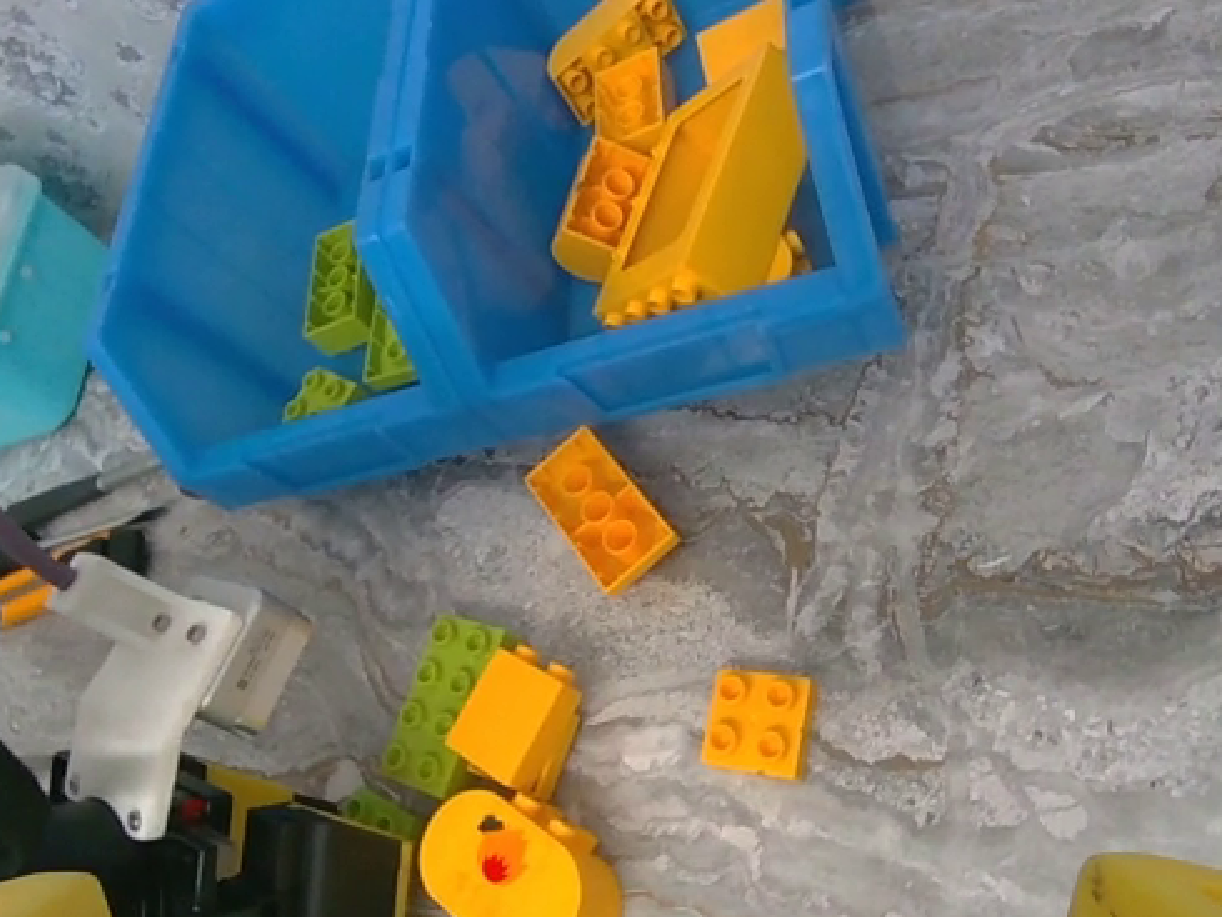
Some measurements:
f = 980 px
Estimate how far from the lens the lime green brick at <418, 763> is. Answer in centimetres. roughly 34.9 centimetres
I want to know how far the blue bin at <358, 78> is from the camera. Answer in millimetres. roughly 496 millimetres
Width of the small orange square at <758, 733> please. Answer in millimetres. roughly 31 millimetres
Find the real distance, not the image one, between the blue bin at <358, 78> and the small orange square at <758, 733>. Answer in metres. roughly 0.391 metres
